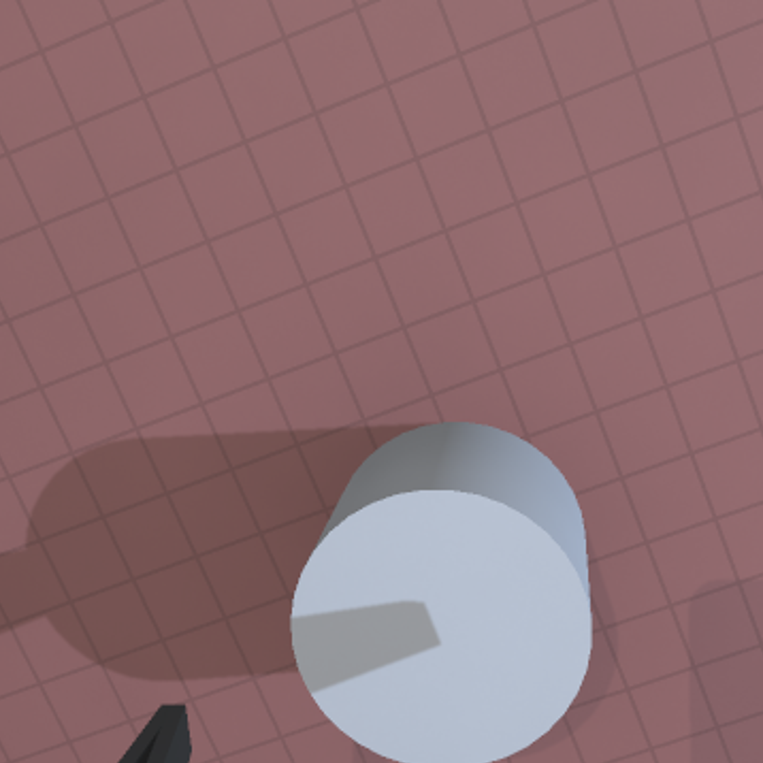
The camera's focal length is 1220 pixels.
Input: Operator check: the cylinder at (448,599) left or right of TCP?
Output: Left.
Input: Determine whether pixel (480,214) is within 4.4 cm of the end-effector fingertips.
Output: No.
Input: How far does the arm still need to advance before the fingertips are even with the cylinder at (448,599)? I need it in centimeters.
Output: 4.5 cm.
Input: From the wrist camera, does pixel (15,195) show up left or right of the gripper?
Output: Left.
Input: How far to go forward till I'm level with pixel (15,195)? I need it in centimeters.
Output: 10.7 cm.
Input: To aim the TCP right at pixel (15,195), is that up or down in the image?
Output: Up.
